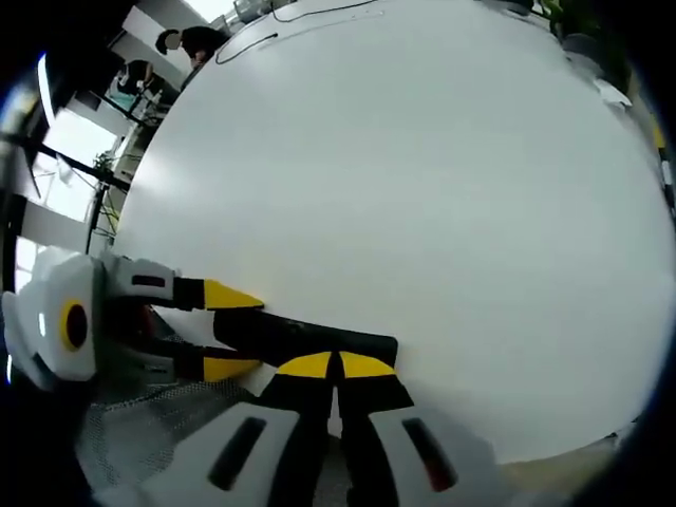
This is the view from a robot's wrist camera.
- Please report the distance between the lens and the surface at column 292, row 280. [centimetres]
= 16
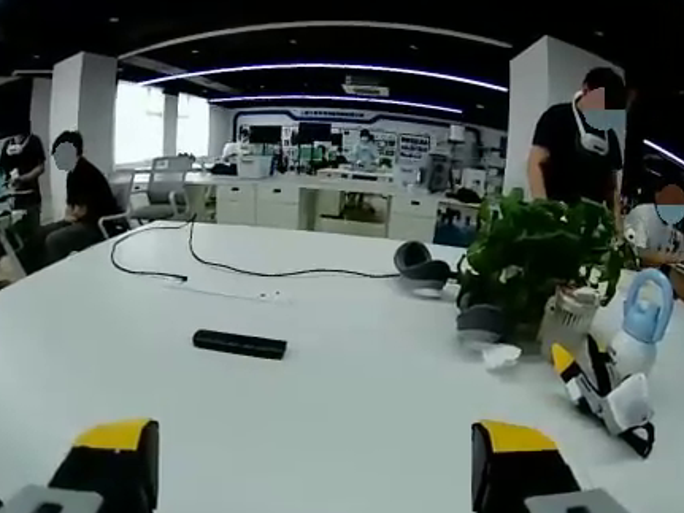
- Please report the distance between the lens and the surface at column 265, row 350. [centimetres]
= 47
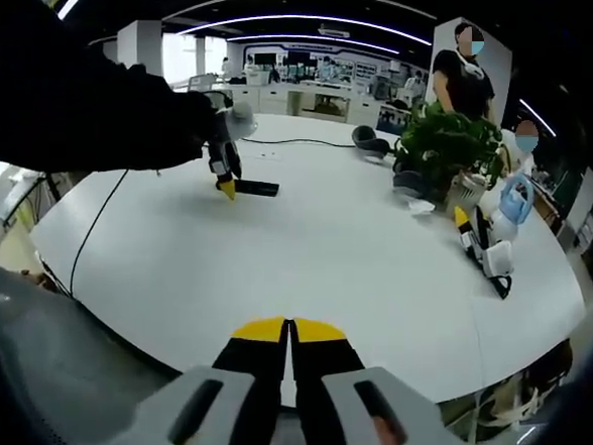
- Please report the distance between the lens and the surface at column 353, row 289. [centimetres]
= 30
